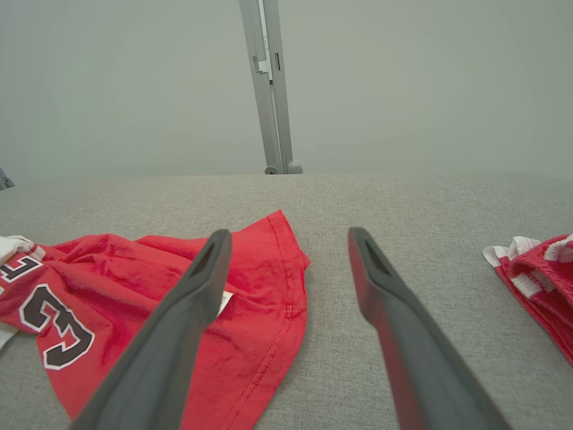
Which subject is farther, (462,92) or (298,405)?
(462,92)

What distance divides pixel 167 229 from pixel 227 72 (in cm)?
46.9

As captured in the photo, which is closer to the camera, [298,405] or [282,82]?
[298,405]

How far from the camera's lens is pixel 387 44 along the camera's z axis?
0.597 m

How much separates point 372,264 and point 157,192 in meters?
0.427

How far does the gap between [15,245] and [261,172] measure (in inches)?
23.55

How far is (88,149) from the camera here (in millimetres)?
861

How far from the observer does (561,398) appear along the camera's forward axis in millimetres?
177

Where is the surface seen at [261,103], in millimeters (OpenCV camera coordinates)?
(-59, -269, 703)

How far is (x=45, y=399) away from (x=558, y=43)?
90.3 cm

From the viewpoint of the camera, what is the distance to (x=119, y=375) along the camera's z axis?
56 mm

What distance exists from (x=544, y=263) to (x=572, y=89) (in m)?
0.603

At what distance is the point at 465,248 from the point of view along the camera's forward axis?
0.943 ft

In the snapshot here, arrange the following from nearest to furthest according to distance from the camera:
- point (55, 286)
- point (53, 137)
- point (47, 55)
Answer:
point (55, 286) < point (47, 55) < point (53, 137)

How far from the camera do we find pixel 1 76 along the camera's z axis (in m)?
0.767

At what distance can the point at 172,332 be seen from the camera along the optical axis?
6.7 cm

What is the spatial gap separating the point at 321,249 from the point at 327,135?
49.2 cm

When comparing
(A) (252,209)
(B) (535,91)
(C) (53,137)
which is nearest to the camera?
(A) (252,209)

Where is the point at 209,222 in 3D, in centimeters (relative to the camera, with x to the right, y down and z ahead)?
(-9.5, 0.9, 35.9)

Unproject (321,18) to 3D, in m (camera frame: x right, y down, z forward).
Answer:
(0.071, -0.400, 0.591)

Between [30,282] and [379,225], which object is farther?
[379,225]

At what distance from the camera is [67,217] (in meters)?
0.413

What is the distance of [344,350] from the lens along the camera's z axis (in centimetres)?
21.6
